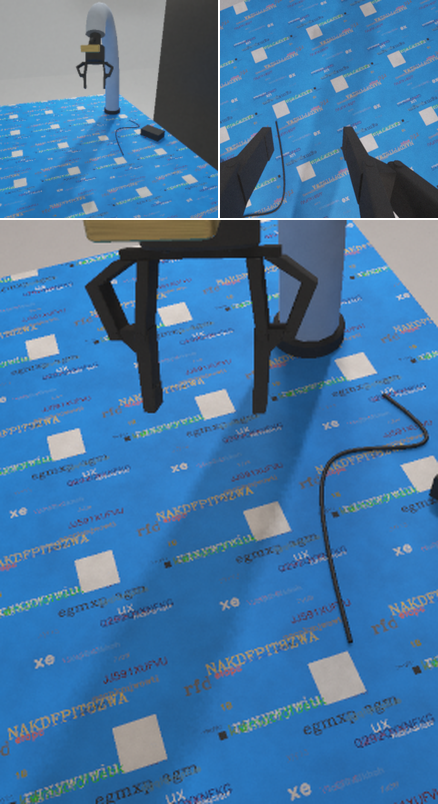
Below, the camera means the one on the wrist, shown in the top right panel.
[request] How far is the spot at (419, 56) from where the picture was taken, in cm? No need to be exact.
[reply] 43 cm
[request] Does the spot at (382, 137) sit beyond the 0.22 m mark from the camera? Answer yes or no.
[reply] yes
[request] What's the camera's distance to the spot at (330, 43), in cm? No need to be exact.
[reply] 42 cm
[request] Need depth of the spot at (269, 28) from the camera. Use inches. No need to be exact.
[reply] 17 in
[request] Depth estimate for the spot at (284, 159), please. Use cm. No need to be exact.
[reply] 37 cm
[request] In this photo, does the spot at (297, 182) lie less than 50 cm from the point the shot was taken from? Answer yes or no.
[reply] yes
